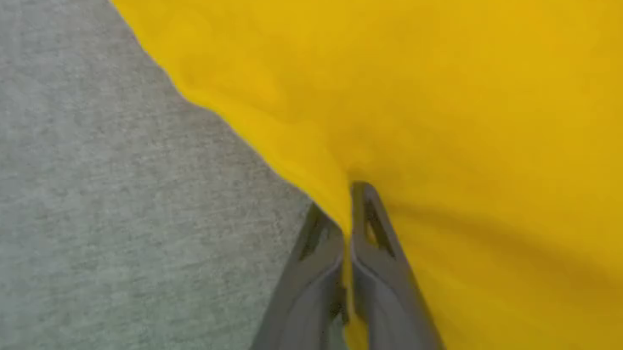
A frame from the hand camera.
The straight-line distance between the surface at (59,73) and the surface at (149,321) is 7.1 centimetres.
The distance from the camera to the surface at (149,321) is 10.0 centimetres.
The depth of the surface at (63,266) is 10.3 centimetres.
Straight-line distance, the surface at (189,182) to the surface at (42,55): 5.7 centimetres.
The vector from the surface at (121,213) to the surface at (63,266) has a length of 1.6 centimetres.
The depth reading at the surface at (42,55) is 12.1 centimetres.
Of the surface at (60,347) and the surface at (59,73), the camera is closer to the surface at (60,347).
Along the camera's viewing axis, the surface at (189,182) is 10.9 centimetres out.
